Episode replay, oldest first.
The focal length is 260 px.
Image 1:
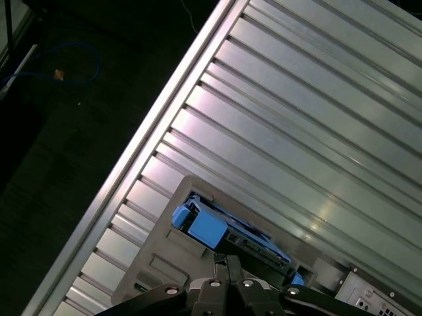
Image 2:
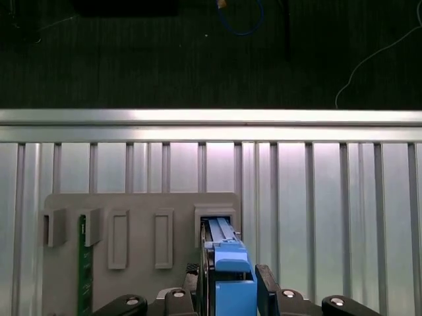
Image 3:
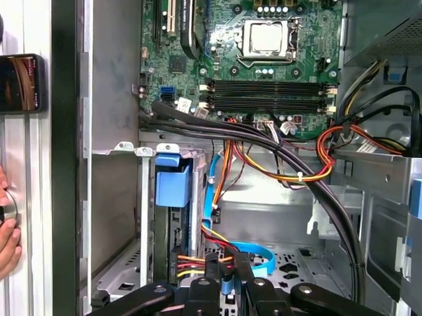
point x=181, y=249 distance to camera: 20.5 cm
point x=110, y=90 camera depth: 26.6 cm
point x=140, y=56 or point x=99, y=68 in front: Point x=99, y=68
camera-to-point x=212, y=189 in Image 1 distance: 36.2 cm
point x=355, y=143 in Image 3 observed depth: 30.2 cm
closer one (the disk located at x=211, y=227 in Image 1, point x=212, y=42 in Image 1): The disk located at x=211, y=227 in Image 1
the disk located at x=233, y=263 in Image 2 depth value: 12.6 cm
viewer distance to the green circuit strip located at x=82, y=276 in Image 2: 24.9 cm
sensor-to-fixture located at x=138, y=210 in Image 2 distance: 27.3 cm
